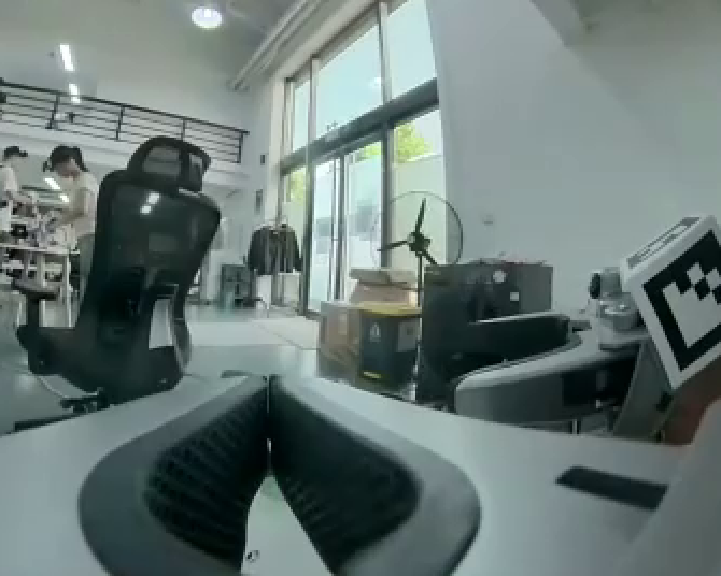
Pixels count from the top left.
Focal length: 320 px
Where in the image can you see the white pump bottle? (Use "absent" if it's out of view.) absent
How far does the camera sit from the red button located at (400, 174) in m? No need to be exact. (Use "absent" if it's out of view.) absent
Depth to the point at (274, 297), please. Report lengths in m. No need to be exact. Roughly 6.0 meters
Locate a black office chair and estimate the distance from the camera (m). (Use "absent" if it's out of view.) (128, 267), 0.8 meters
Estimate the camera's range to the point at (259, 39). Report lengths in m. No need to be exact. Roughly 5.2 meters
